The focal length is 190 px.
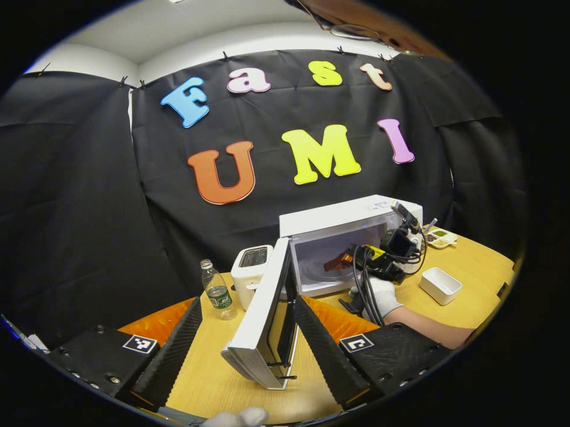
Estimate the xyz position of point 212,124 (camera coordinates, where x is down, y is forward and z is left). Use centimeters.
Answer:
(-48.5, 75.6, 32.4)

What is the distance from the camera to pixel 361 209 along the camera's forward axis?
0.532m

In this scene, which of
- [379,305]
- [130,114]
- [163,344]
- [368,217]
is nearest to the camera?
[163,344]

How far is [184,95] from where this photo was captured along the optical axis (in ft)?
2.287

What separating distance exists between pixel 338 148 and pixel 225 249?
2.513 feet

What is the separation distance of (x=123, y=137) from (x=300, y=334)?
1126 mm

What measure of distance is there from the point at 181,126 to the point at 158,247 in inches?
26.67

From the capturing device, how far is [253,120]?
78.6 centimetres

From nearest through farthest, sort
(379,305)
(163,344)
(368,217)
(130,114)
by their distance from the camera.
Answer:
(163,344) < (379,305) < (368,217) < (130,114)

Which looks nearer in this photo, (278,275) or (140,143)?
(278,275)

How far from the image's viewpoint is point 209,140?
76.4 cm

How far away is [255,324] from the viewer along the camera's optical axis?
0.530 feet

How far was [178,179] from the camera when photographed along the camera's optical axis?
751 mm

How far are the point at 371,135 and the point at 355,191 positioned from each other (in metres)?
0.364

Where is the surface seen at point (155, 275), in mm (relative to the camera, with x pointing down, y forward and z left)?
(327, 674, 575)

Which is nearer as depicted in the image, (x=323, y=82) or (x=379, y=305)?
(x=379, y=305)

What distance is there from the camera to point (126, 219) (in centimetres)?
59.6

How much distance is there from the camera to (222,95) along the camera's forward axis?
0.739 meters

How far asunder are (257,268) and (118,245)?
601mm

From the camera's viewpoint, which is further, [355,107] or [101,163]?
[355,107]

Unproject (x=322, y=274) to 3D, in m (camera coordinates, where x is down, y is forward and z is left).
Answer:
(0.213, 0.554, -0.122)

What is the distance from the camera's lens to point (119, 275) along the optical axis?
0.509 metres

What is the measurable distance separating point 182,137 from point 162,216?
0.444 meters
